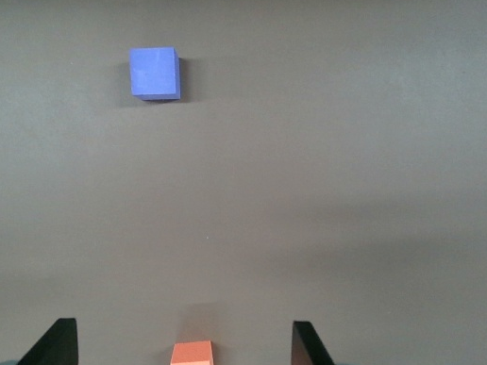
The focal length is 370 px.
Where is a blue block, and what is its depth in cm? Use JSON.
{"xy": [154, 65], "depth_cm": 48.2}
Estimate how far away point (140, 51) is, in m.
0.479
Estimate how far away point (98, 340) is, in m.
0.607
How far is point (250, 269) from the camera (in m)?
0.585
